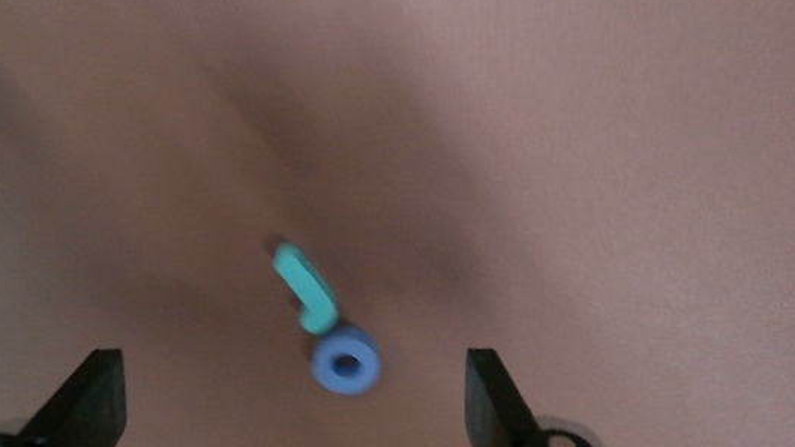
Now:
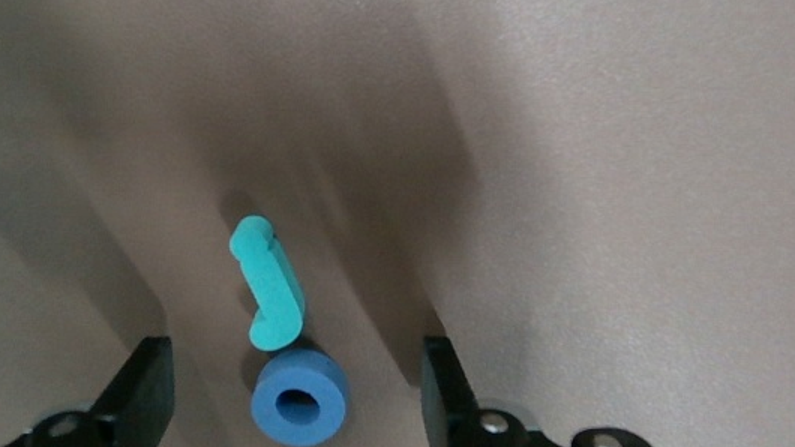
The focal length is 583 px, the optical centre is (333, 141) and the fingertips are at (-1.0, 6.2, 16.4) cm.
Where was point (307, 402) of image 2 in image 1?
[351, 362]
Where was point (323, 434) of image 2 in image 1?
[368, 382]
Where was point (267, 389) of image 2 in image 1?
[321, 356]
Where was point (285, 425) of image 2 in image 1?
[339, 379]
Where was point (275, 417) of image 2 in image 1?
[330, 374]
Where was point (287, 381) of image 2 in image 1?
[334, 349]
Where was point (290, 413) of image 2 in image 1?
[341, 370]
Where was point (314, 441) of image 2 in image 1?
[363, 388]
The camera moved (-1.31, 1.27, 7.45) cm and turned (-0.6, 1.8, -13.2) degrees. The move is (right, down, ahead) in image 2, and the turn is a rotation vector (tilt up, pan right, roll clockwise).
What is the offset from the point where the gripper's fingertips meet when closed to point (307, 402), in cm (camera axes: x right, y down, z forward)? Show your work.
Same point in image 1: (351, 362)
Lens distortion: small
With the camera's turn undone = (351, 362) rotated by (0.6, -1.8, 13.2) degrees = (283, 351)
Shift in y = 351 − 402 = -51 px
Pixels from centre = 351 − 141 = 210 px
Depth = (focal length × move down − pixels from centre × move ahead) ÷ shift = (583 × 1.27 − 210 × 7.45) ÷ (-51) = (740.41 − 1564.5) ÷ (-51) = -824.09 ÷ (-51) = 16.2 cm
Right of the camera = (x − centre x) × depth ÷ focal length = (307 − 333) × 16.2 ÷ 583 = -0.7 cm
Down from the camera = (y − centre y) × depth ÷ focal length = (402 − 141) × 16.2 ÷ 583 = 7.3 cm
From the fingertips = (right, down, depth) − fingertips = (-0.7, 7.3, 16.2) − (-1.0, 6.2, 16.4) = (0.3, 1.1, -0.2) cm
If I closed now, would that point be between the fingertips? maybe
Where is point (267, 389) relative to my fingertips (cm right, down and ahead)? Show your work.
Same point in image 1: (321, 356)
Lens distortion: small
With the camera's turn undone = (321, 356) rotated by (0.6, -1.8, 13.2) degrees = (255, 339)
Shift in y = 339 − 389 = -50 px
Pixels from centre = 339 − 141 = 198 px
Depth = (focal length × move down − pixels from centre × move ahead) ÷ shift = (583 × 1.27 − 198 × 7.45) ÷ (-50) = (740.41 − 1475.1) ÷ (-50) = -734.69 ÷ (-50) = 14.7 cm
Right of the camera = (x − centre x) × depth ÷ focal length = (267 − 333) × 14.7 ÷ 583 = -1.7 cm
Down from the camera = (y − centre y) × depth ÷ focal length = (389 − 141) × 14.7 ÷ 583 = 6.3 cm
From the fingertips = (right, down, depth) − fingertips = (-1.7, 6.3, 14.7) − (-1.0, 6.2, 16.4) = (-0.7, 0.1, -1.7) cm
If I closed now, would that point be between the fingertips? yes
